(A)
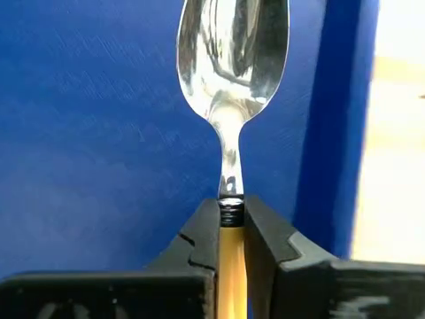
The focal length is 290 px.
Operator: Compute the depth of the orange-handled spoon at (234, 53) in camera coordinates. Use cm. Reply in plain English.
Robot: 13cm or so.
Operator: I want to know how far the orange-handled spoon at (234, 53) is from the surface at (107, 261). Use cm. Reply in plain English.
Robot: About 12cm, straight-line.
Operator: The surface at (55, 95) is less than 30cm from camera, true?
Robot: yes
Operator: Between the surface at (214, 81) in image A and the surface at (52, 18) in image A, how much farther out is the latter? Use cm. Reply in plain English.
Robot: 4cm behind.
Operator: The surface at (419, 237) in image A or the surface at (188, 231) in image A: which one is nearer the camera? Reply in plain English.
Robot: The closer one is the surface at (188, 231) in image A.
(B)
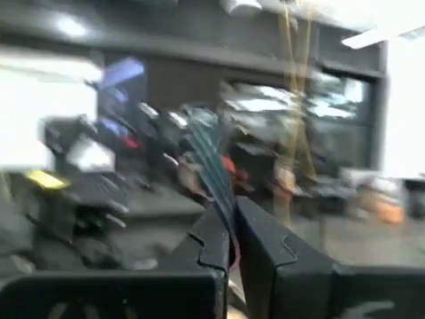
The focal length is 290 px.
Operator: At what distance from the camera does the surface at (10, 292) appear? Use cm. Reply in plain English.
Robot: It's 3cm away.
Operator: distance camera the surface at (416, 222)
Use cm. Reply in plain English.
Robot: That's 449cm.
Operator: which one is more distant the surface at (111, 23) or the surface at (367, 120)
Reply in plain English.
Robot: The surface at (367, 120) is further.
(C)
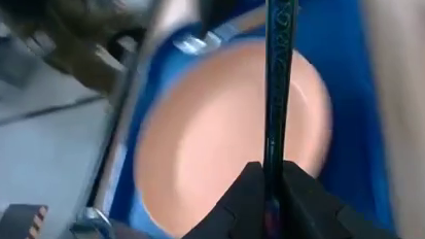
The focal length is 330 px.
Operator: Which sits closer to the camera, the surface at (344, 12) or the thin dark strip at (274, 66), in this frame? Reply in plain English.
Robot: Looks like the thin dark strip at (274, 66).
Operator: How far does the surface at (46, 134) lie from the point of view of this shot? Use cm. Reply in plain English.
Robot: 266cm.
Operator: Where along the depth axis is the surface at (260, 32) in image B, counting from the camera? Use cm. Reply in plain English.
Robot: Around 383cm.
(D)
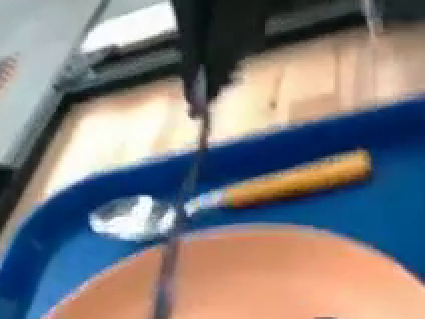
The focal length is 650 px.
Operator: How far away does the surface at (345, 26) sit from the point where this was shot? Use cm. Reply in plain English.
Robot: 59cm or so.
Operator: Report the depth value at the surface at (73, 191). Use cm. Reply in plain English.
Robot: Close to 50cm.
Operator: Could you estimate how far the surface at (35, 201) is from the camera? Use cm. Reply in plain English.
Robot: About 57cm.
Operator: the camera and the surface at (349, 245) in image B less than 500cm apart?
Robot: yes
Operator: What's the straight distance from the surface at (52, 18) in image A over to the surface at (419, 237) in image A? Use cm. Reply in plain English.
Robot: Roughly 23cm.
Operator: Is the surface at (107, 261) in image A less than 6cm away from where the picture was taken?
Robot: no
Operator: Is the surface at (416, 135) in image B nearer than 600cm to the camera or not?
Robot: yes
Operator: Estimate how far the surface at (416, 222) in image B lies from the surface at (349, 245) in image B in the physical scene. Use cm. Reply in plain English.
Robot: Estimated: 163cm.
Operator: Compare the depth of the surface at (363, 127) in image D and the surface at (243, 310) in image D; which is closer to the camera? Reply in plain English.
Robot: The surface at (243, 310) in image D is in front.
